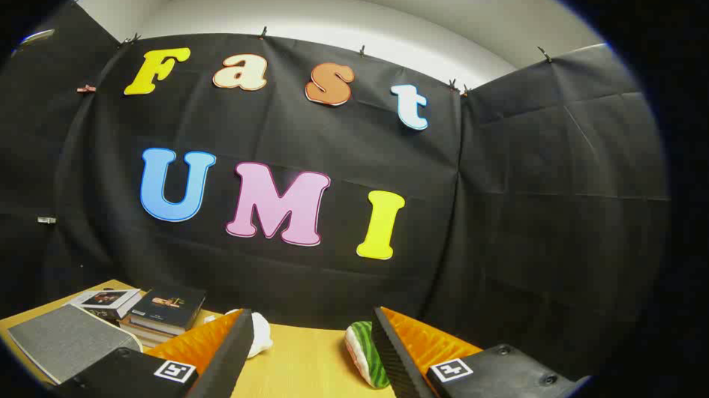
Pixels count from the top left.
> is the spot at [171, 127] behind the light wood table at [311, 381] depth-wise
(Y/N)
Y
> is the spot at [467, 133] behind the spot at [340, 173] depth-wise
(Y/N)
Y
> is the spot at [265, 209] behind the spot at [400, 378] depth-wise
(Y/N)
Y
